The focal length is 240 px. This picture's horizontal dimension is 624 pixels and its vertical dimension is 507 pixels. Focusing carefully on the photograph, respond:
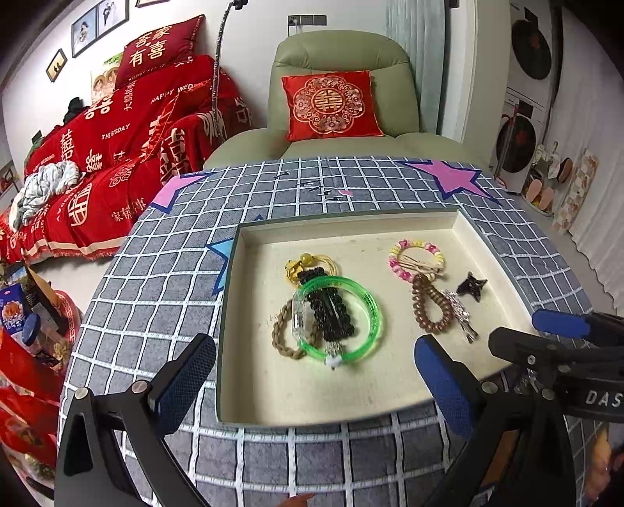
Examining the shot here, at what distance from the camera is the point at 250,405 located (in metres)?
0.16

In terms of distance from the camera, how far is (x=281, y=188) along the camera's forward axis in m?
0.38

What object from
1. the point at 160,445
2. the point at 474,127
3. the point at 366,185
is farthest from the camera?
the point at 474,127

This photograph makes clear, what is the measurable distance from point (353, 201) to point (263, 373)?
0.27m

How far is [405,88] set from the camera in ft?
3.02

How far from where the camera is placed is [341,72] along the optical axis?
0.85 m

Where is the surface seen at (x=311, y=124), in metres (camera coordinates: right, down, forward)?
(-0.013, -0.591, 0.879)

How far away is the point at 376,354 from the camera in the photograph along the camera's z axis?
0.615ft

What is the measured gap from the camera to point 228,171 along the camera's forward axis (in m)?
0.46

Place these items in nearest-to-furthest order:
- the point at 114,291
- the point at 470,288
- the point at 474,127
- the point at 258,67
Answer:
1. the point at 470,288
2. the point at 114,291
3. the point at 474,127
4. the point at 258,67

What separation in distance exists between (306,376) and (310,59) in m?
1.34

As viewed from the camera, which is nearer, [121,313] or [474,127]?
[121,313]

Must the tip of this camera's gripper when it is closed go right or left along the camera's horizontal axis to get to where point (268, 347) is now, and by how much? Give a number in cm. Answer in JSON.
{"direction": "left", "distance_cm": 4.0}

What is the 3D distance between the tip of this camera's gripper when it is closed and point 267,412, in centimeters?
8.8

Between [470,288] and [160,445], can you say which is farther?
[470,288]

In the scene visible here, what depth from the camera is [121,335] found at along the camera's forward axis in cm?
19.8

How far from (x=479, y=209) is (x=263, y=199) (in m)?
0.37

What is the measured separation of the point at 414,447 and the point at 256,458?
0.12m

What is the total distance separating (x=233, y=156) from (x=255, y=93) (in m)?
1.04

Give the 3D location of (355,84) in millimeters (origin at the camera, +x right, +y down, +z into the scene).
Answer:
(183, -823, 844)

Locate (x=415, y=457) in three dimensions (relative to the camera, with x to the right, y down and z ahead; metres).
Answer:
(0.075, 0.142, 0.126)

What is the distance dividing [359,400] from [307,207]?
0.26m

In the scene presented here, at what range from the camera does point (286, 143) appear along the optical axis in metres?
0.89

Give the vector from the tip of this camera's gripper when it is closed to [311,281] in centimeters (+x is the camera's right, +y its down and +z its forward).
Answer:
(-0.3, -2.2, 8.6)

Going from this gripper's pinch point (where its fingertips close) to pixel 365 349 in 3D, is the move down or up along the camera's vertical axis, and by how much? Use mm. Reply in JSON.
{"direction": "down", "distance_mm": 31}

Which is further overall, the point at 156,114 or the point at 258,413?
the point at 156,114

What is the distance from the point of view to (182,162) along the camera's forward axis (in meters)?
0.77
